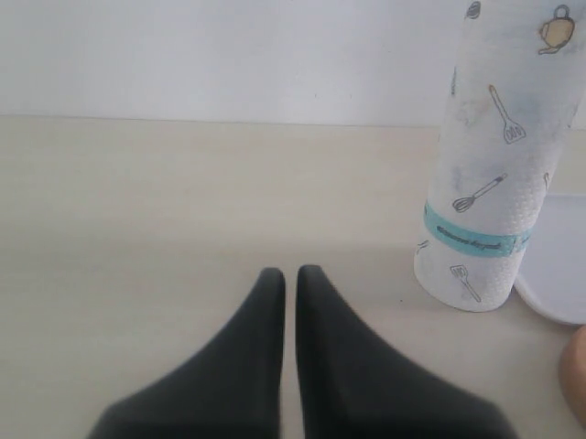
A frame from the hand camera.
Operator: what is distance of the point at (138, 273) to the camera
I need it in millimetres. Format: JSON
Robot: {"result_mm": 395}
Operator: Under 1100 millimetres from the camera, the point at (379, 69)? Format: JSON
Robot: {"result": true}
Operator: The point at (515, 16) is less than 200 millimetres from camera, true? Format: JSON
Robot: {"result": false}
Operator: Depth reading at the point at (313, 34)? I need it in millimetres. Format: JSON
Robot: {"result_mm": 623}
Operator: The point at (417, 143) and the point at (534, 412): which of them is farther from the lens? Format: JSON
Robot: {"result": "point at (417, 143)"}
